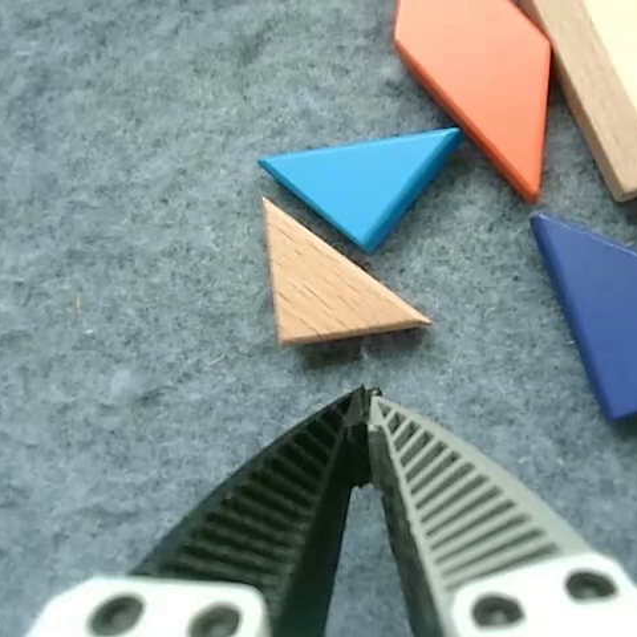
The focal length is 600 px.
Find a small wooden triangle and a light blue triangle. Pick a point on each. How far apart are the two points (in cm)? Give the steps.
Small wooden triangle: pixel (328, 299), depth: about 13.3 cm
Light blue triangle: pixel (361, 186), depth: about 13.4 cm
Offset in the image plane: about 2.6 cm
Depth offset = 13.4 - 13.3 = 0.1 cm
Straight-line distance = sqrt(offset in the image plane^2 + depth offset^2) = sqrt(2.6^2 + 0.1^2) = 2.6 cm
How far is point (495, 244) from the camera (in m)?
0.14
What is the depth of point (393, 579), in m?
0.14
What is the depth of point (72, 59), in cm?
16.0
